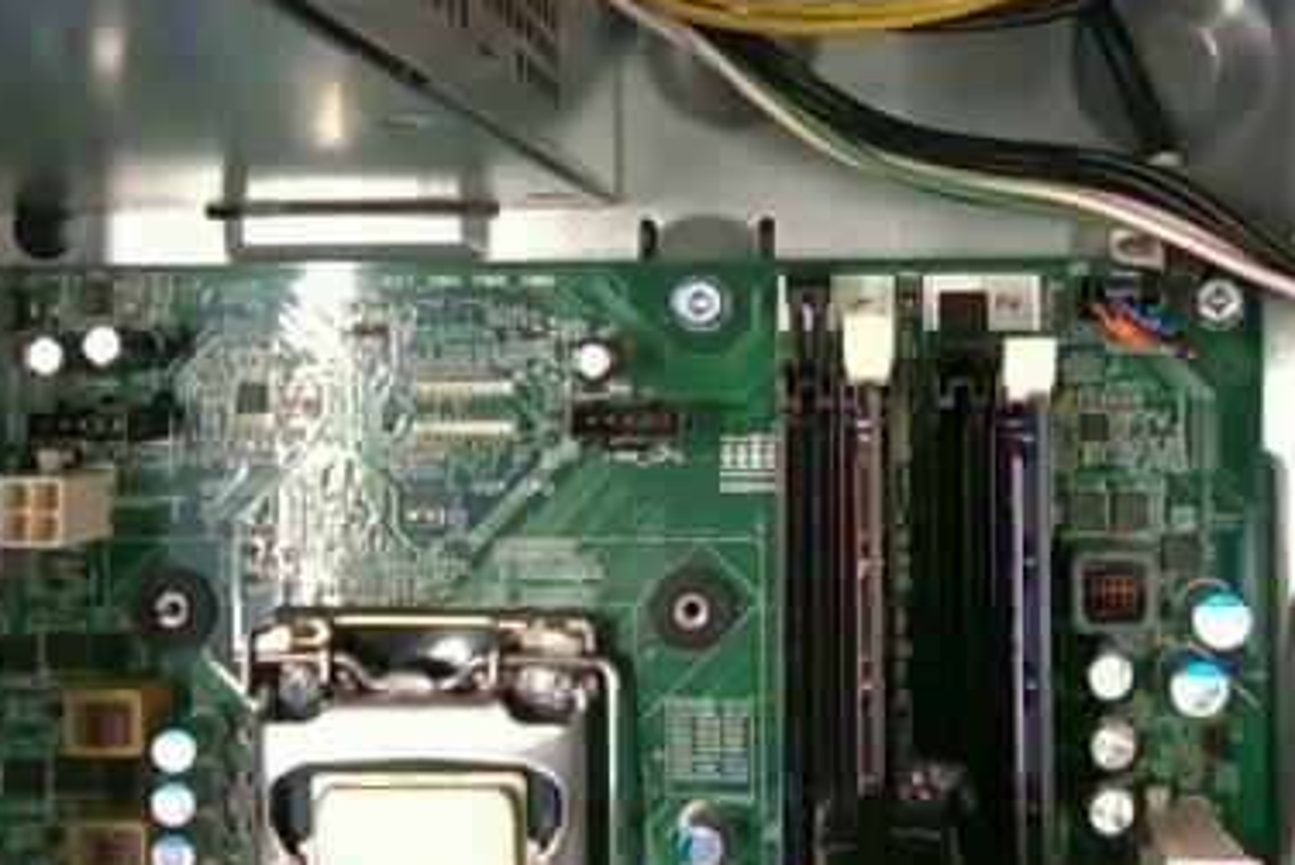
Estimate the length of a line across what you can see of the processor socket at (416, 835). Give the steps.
Real span ≈ 4.8 cm
Edges: (262, 841), (613, 829)
Span in the image = sqrt((613 - 262)^2 + (841 - 829)^2) = 351 px
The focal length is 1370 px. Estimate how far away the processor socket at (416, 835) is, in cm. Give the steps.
Distance = focal length * real span / span in the image = 1370 * 4.8 / 351 = 18.7 cm
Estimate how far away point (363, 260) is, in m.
0.197
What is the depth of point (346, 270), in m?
0.195
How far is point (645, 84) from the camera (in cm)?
20.3
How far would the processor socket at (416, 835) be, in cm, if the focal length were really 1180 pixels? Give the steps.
Distance = focal length * real span / span in the image = 1180 * 4.8 / 351 = 16.1 cm
